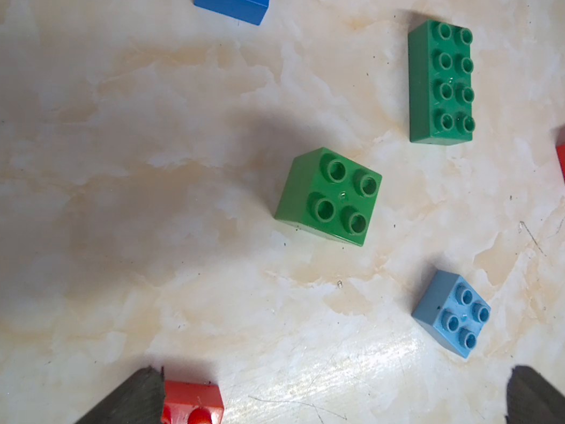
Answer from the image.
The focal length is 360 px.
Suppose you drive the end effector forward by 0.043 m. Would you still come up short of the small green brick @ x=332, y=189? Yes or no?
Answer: Yes.
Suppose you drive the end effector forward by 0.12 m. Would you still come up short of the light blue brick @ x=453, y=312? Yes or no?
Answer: No.
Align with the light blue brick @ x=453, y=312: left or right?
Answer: Right.
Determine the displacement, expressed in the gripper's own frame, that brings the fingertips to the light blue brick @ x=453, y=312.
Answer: Right: 0.068 m, down: 0.057 m and forward: 0.084 m.
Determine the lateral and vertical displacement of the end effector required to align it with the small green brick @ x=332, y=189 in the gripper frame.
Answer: Right: 0.001 m and up: 0.020 m.
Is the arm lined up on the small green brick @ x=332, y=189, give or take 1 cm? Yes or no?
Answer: No.
